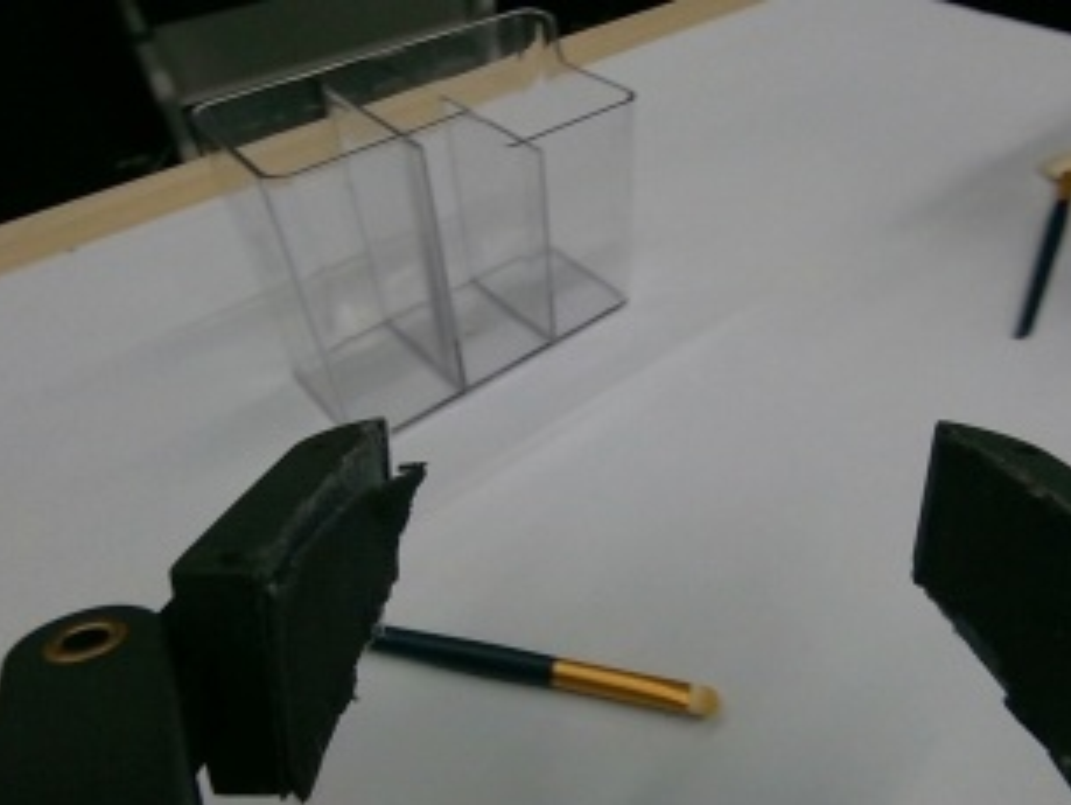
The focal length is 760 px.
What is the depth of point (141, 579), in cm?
22.3
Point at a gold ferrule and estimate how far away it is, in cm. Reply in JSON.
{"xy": [582, 677], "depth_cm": 19.4}
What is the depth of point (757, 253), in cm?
33.8
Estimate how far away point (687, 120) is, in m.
0.435
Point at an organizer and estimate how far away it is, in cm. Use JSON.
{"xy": [425, 166], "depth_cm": 20.8}
